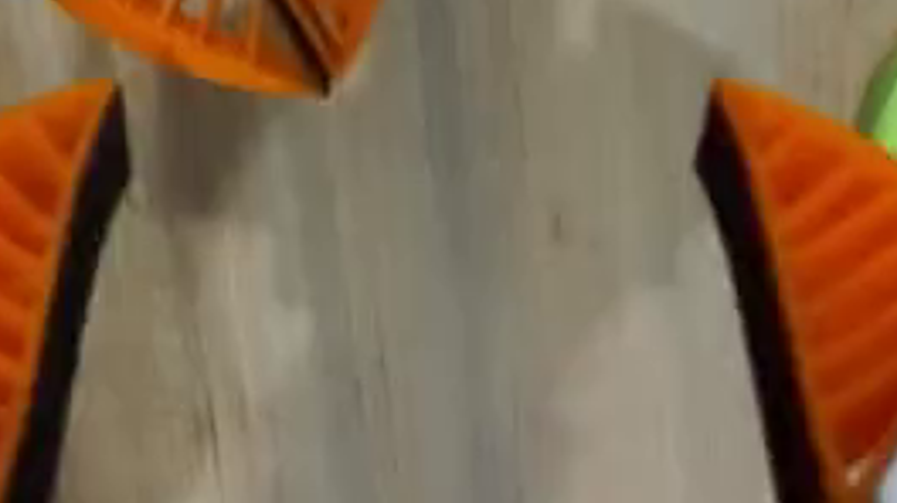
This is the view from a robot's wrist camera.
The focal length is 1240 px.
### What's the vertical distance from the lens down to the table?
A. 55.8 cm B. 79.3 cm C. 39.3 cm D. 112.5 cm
C

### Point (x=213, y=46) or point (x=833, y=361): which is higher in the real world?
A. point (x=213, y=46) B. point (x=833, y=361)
B

